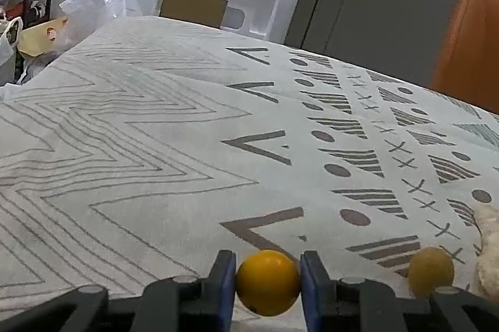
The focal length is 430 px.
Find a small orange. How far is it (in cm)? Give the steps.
Location: (267, 278)
Edge pixels: (268, 250), (268, 316)
Span in pixels = 316 - 250 = 66 px
Real span ≈ 2.1 cm
Depth = focal length * real span / span in pixels = 430 * 2.1 / 66 = 13.7 cm
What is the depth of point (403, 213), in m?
0.26
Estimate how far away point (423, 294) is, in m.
0.20
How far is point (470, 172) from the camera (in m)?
0.33
